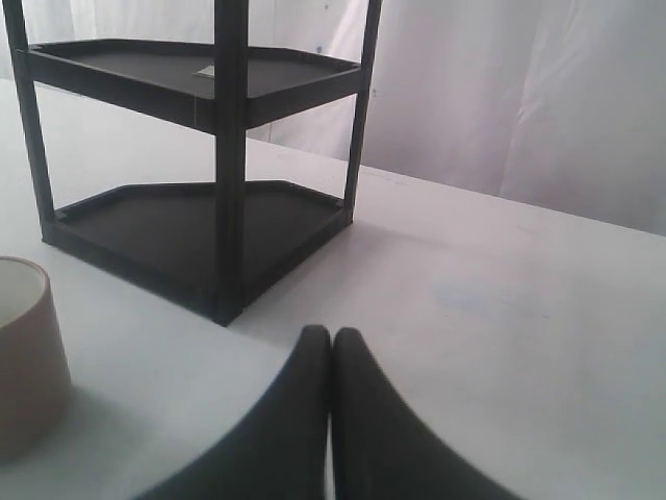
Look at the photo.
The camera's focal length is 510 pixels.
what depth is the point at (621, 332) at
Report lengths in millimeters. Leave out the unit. 466
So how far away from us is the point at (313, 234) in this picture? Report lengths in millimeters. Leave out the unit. 546
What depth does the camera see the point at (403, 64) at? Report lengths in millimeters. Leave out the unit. 803
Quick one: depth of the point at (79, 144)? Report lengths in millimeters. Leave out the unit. 765
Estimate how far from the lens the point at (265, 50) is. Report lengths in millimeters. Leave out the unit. 557
